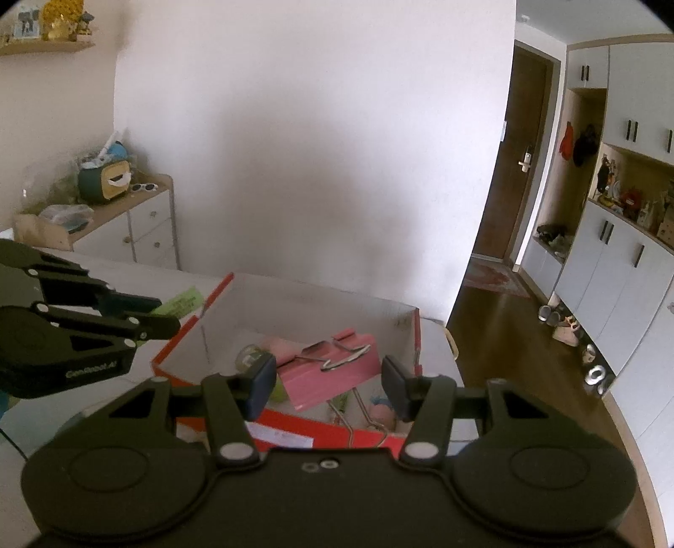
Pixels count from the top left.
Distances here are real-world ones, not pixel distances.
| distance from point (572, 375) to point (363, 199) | 1.65 m |
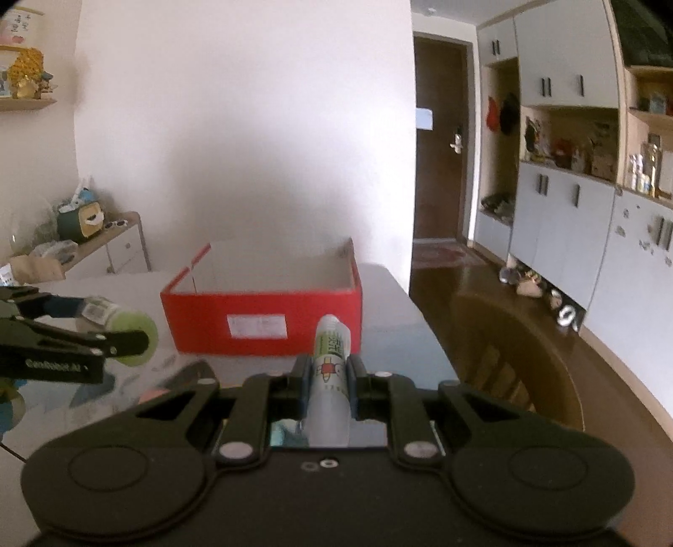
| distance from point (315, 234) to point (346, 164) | 0.34 m |
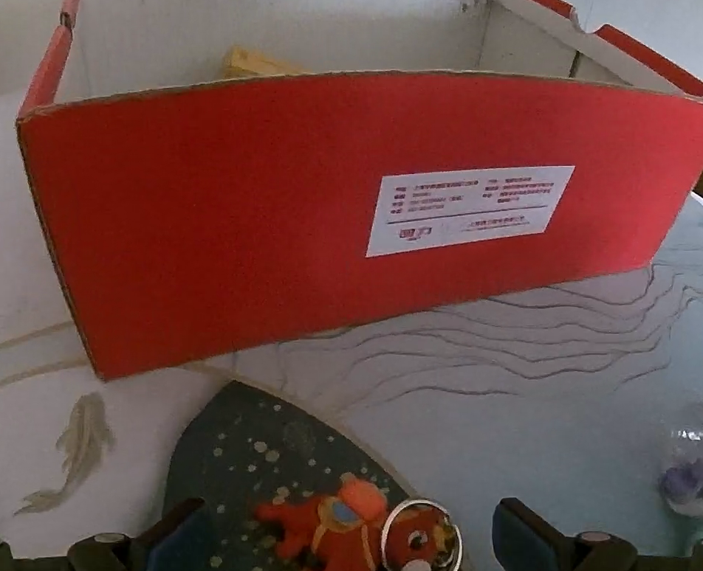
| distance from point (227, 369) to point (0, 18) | 0.99 m |
